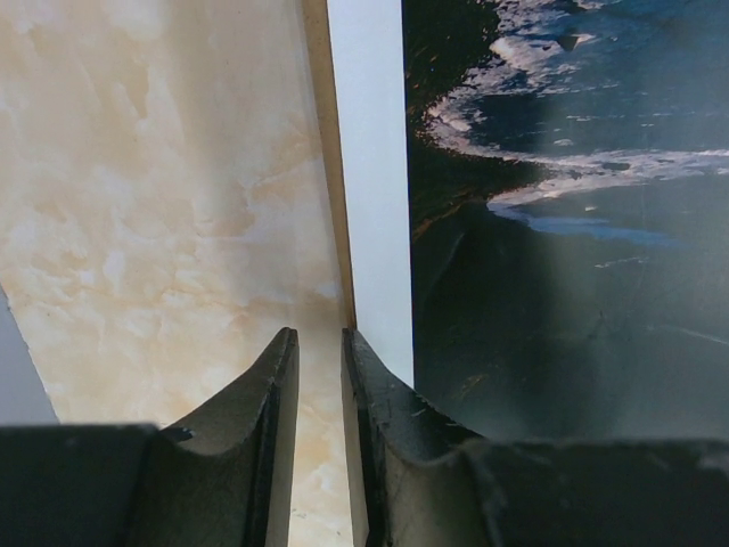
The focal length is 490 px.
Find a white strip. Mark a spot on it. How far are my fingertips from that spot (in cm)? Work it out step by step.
Where the fingertips would meet: at (320, 337), depth ≈ 14.9 cm
White strip: at (363, 22), depth ≈ 11.4 cm
Ahead = object depth − fingertip depth = 11.4 − 14.9 = -3.5 cm
Right of the fingertips ≈ 1.0 cm
Down from the fingertips ≈ -7.8 cm
Total distance = √(ahead² + right² + down²) = √((-3.5)² + 1.0² + (-7.8)²) = 8.6 cm
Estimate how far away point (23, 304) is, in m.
0.187
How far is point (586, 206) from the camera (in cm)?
11.8
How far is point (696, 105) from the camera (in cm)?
10.4
